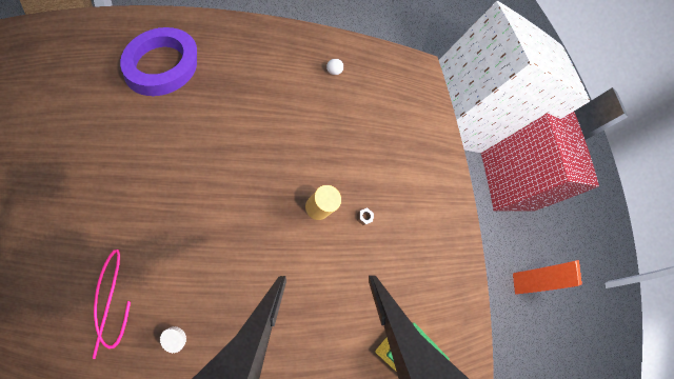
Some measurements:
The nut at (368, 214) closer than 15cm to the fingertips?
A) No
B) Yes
A) No
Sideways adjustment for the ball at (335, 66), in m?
right by 0.014m
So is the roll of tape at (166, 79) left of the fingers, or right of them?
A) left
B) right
A) left
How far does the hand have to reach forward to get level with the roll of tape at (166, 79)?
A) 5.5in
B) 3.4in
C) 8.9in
C) 8.9in
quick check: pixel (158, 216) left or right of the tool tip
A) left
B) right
A) left
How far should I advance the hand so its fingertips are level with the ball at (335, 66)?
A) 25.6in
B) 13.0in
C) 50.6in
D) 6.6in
B) 13.0in
